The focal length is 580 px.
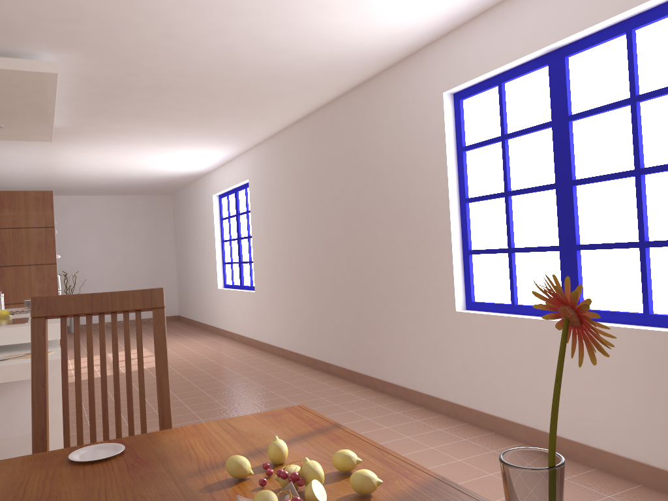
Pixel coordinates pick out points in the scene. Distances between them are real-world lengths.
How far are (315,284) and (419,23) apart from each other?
2.87m

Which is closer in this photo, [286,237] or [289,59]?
[289,59]

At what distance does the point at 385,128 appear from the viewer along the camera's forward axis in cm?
442

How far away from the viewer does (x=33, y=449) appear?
143cm

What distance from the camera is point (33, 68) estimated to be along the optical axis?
357 cm

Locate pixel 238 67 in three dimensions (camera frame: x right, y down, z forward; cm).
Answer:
(-68, -131, 413)

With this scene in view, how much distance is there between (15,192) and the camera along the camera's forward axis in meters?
6.16

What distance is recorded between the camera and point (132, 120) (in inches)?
215

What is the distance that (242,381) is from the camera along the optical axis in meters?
5.34

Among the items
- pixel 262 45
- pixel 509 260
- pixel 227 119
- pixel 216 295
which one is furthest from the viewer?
pixel 216 295

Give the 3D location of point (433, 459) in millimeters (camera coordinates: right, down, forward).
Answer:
(532, 1117, 3092)

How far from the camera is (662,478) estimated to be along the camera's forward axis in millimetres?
2542

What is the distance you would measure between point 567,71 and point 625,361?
1494 millimetres

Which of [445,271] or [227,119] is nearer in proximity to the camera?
[445,271]

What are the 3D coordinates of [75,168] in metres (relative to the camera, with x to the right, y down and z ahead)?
(-3.51, -1.11, 7.88)

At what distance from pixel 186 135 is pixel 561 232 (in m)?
4.36

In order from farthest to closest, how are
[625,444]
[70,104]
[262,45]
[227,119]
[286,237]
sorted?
[286,237] > [227,119] > [70,104] > [262,45] > [625,444]

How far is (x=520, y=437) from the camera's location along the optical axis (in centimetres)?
330

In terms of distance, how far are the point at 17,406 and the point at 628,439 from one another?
336 centimetres

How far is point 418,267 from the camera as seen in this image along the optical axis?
4.13m

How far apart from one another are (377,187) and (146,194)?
778 centimetres

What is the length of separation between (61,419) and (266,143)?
13.9ft

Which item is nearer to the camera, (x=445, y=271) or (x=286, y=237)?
(x=445, y=271)
